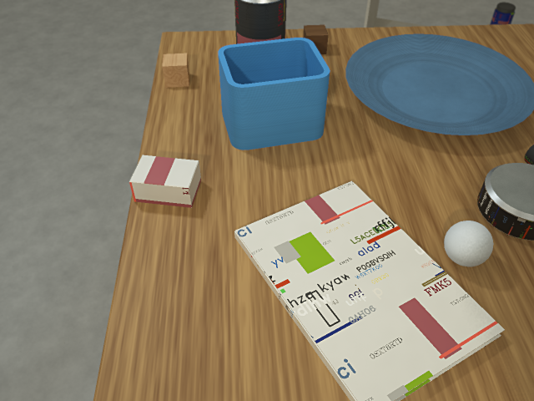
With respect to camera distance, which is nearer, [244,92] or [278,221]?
[278,221]

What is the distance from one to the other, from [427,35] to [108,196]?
994mm

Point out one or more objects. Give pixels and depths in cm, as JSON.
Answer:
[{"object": "box", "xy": [166, 181], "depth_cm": 52.0}]

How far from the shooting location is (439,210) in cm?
53.5

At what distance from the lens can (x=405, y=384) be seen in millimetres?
390

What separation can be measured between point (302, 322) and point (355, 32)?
54.6cm

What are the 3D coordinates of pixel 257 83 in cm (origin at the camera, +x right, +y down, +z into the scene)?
(-1.0, -12.5, 54.8)

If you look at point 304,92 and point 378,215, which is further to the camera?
point 304,92

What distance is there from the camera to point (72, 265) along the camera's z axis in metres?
1.266

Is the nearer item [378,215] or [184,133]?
[378,215]

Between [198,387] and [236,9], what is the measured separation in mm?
455

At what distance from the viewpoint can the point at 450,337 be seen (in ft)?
1.371

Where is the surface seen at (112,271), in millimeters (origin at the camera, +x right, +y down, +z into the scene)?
(-380, 175, 1252)

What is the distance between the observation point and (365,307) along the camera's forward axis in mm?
439

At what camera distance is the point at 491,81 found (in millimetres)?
697

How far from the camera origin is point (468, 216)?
0.528 metres

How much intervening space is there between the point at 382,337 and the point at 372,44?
0.468 m

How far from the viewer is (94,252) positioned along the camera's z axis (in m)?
1.294
